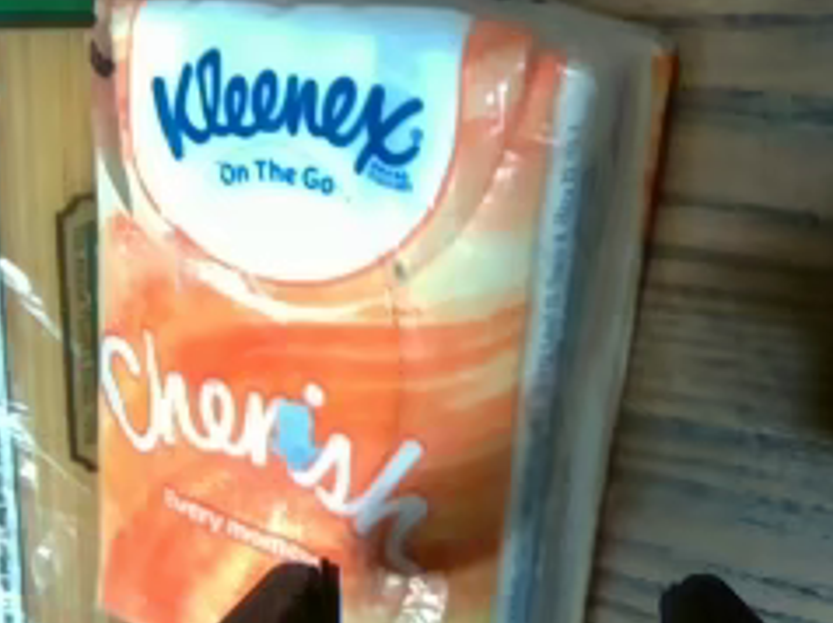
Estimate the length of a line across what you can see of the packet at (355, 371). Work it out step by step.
Physical span ≈ 5.1 cm
Endpoints: (104, 334), (613, 410)
Span in pixels = √((613 - 104)² + (410 - 334)²) = 515 px
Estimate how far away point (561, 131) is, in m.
0.09
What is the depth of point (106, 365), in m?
0.12
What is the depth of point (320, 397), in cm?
10.2
